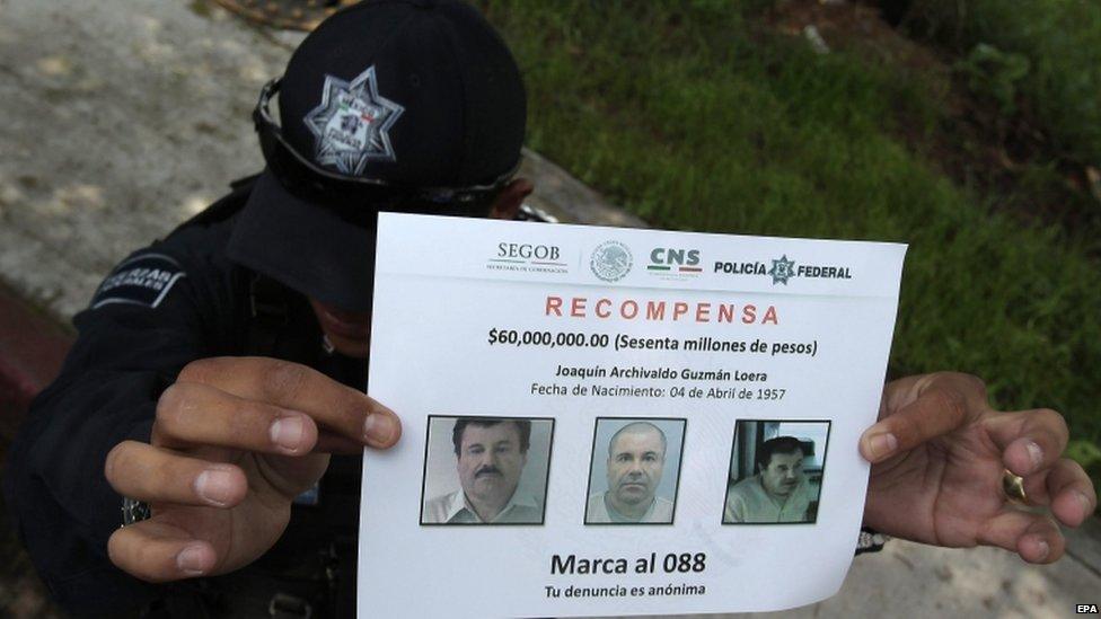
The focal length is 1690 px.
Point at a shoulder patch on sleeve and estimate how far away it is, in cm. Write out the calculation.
Location: (139, 281)
Edge pixels: (91, 299), (181, 266)
Size in pixels = sqrt((181 - 91)^2 + (299 - 266)^2) = 96 px
Physical size ≈ 6.6 cm
Distance from the camera = focal length * physical size / size in pixels = 1690 * 6.6 / 96 = 116.2 cm
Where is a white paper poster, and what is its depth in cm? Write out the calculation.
Location: (616, 416)
Edge pixels: (368, 457), (882, 385)
Size in pixels = sqrt((882 - 368)^2 + (457 - 385)^2) = 519 px
Physical size ≈ 28.2 cm
Distance from the camera = focal length * physical size / size in pixels = 1690 * 28.2 / 519 = 91.8 cm
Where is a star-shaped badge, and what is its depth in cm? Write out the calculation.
Location: (352, 124)
Edge pixels: (343, 173), (371, 65)
Size in pixels = sqrt((371 - 343)^2 + (173 - 65)^2) = 112 px
Physical size ≈ 7.3 cm
Distance from the camera = focal length * physical size / size in pixels = 1690 * 7.3 / 112 = 110.2 cm
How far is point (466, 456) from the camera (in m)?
0.90
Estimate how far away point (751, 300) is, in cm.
91.5
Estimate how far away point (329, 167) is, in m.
1.11
